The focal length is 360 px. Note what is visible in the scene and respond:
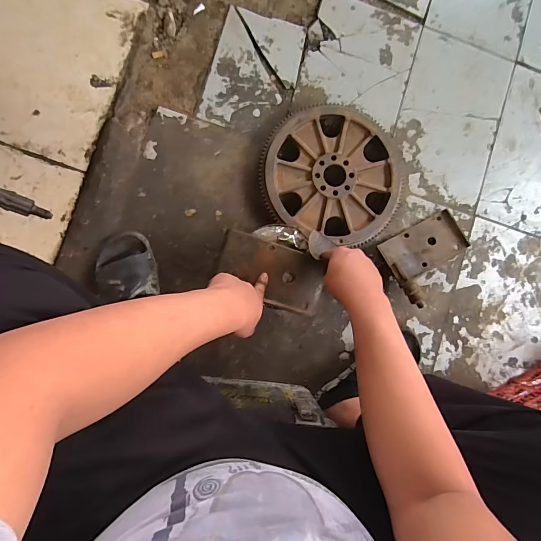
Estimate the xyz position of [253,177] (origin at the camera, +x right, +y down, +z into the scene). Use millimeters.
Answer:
(-38, -205, 787)

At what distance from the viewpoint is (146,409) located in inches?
15.07

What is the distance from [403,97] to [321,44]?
219mm

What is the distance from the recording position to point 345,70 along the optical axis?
80.0 centimetres

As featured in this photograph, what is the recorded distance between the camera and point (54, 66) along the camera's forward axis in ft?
2.38

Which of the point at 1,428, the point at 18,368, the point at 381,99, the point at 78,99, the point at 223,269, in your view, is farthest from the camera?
the point at 381,99

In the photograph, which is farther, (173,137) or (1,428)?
(173,137)

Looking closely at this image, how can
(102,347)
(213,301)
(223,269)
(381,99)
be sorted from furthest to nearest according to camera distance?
(381,99) → (223,269) → (213,301) → (102,347)

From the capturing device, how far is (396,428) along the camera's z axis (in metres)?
0.41

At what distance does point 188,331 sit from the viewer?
1.202 feet

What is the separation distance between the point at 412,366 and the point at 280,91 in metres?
0.64

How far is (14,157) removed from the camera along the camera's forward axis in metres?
0.73

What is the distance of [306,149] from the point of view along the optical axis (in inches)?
29.84

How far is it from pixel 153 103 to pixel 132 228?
0.881 feet

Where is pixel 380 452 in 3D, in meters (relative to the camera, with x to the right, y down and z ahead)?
(0.125, 0.206, 0.410)

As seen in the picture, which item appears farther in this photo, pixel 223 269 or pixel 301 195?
pixel 301 195

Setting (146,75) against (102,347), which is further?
(146,75)

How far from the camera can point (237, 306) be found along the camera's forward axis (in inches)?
18.02

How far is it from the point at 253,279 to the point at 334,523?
0.37 metres

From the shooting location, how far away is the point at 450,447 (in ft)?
1.27

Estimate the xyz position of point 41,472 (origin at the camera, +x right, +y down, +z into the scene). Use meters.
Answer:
(-0.143, 0.127, 0.227)

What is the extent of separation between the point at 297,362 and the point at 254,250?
314 millimetres

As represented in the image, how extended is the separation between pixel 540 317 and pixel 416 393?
0.65 m
